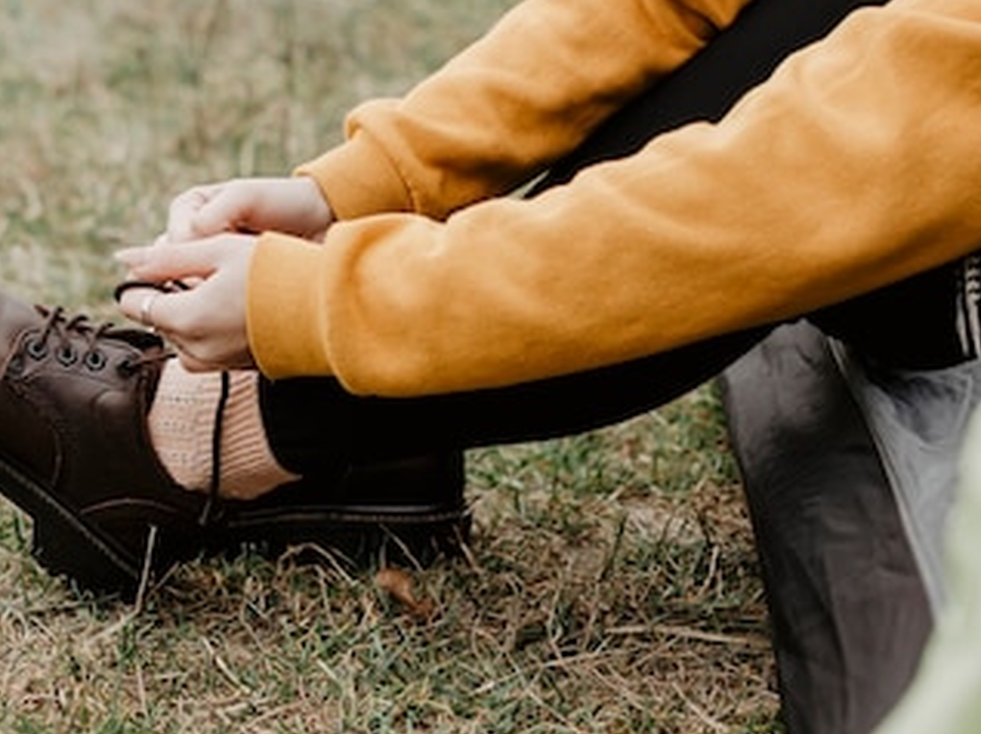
Input: Measure the width of the ribbed sock cuff at [198, 424] from the image.
Output: about 0.2ft
Input: How far is it from the black trousers at [667, 374] over to the ribbed sock cuff at [198, 424]?
Output: about 0.7ft
Input: From this vantage point, how far off is the black trousers at [667, 374]?
Output: about 4.4ft
